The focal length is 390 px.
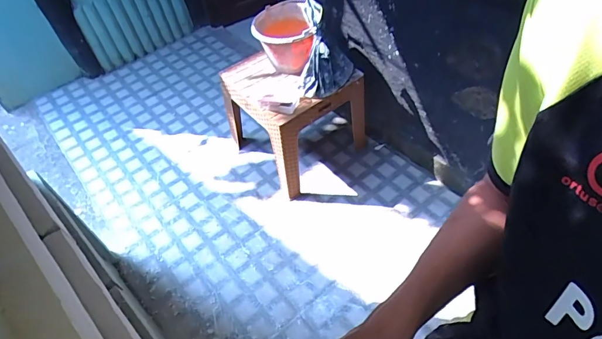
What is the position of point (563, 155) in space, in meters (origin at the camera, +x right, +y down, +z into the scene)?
(0.174, -0.009, 0.260)

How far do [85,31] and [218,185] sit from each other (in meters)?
1.08

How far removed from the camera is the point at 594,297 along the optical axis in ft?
0.90

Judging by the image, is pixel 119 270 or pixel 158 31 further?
pixel 158 31

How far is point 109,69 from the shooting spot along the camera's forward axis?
2219 millimetres

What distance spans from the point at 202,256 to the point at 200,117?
823mm

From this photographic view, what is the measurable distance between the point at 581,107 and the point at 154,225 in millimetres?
1682

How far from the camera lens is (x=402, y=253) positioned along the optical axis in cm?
159.3

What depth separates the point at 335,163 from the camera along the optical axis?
6.285 feet

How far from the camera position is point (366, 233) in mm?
1663

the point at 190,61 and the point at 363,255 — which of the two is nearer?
the point at 363,255

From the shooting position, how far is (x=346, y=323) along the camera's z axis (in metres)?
1.42

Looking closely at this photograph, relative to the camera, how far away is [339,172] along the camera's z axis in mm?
1889

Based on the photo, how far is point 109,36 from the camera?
209.3 centimetres

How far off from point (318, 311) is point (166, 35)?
1695mm

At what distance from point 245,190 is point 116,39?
1133 mm

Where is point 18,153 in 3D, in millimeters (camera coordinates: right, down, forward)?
(-1373, -75, 1909)

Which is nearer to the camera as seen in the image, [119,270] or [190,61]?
[119,270]

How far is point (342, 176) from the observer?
1857mm

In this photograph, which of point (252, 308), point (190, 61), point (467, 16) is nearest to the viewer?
point (467, 16)

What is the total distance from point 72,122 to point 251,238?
3.766 ft

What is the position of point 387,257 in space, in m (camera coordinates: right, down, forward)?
(0.349, 0.356, 1.587)

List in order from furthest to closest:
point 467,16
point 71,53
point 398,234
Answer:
point 71,53, point 398,234, point 467,16
